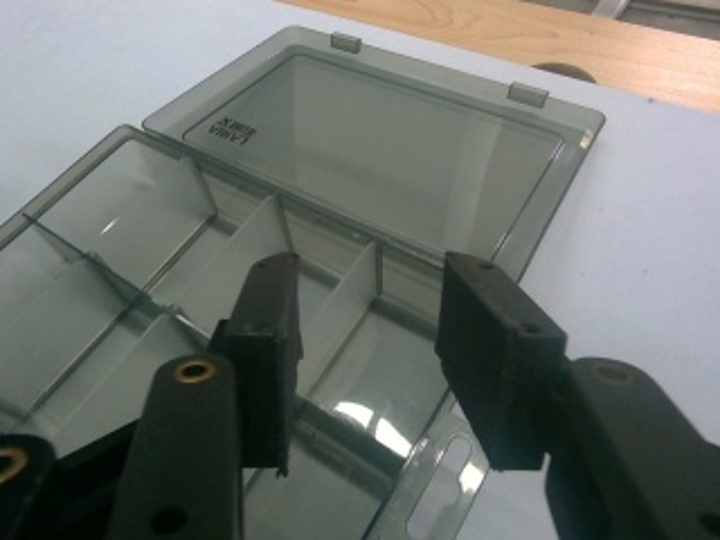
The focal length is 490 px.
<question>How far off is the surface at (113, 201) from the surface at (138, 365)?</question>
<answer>Approximately 10.8 centimetres.</answer>
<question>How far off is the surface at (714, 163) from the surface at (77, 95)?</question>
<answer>Approximately 37.6 centimetres.</answer>
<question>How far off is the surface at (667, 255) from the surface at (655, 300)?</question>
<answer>Approximately 2.5 centimetres.</answer>
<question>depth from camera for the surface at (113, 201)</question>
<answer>About 23.7 centimetres.</answer>
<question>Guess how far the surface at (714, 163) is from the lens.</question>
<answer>Maybe 25.0 centimetres.</answer>
